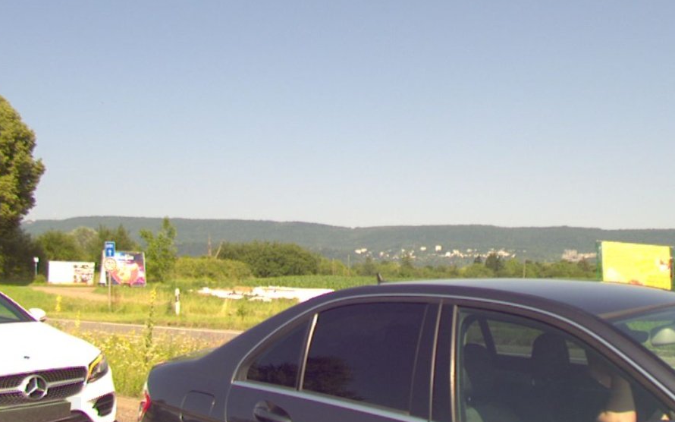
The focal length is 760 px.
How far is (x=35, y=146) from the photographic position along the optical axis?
58.7 m

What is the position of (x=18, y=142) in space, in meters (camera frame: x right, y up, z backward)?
(-23.68, 4.83, -57.10)

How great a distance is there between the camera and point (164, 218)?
2813 inches

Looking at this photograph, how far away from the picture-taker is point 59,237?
71.8 m

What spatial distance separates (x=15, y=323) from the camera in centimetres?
706

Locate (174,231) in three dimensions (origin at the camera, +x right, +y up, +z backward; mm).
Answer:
(-15446, -1963, -72320)

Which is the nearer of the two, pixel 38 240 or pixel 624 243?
pixel 624 243

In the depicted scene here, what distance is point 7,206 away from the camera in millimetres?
56470

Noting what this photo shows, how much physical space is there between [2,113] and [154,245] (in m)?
19.5

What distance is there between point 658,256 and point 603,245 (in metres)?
2.42

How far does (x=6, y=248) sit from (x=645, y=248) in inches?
2314

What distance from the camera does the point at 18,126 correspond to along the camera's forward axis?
57.5 meters

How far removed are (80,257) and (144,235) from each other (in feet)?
28.9

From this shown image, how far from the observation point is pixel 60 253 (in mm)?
71933

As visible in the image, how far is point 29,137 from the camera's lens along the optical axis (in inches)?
2277

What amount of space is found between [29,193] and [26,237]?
44.7 ft

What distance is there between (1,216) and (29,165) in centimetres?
496

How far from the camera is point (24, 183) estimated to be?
59560 millimetres

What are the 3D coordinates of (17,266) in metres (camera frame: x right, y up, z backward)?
(-28.75, -4.99, -68.48)
